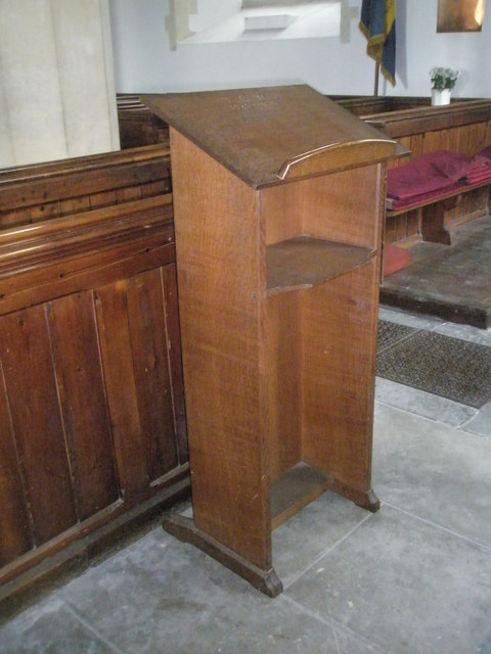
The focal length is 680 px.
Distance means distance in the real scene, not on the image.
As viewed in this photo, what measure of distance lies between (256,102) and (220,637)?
4.24 ft

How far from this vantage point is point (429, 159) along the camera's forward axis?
443cm

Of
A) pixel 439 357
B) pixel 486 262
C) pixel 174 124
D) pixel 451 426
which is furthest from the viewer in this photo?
pixel 486 262

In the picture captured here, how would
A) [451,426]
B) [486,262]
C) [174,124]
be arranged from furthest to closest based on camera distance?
1. [486,262]
2. [451,426]
3. [174,124]

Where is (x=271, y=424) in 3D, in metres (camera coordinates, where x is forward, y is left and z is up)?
(2.09, -0.08, -0.30)

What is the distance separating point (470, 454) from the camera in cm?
238

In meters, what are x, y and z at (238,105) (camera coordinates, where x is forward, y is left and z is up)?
(1.62, 0.02, 0.52)

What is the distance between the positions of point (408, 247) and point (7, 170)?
3.31 m

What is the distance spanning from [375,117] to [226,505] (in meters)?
2.78

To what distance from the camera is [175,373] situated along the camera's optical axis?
2.07 meters

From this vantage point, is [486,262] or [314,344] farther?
[486,262]

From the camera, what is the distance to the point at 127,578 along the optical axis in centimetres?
185

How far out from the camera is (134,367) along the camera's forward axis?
1936 mm

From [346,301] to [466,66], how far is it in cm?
437

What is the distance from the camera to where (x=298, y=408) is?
2182mm

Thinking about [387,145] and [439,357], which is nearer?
[387,145]

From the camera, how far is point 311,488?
210 cm

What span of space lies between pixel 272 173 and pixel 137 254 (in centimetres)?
58

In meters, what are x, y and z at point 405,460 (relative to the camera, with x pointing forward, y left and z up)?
(2.37, -0.55, -0.46)

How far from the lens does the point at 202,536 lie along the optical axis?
1.93m

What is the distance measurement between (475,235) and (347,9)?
2.81 meters

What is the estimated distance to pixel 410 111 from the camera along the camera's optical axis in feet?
14.1
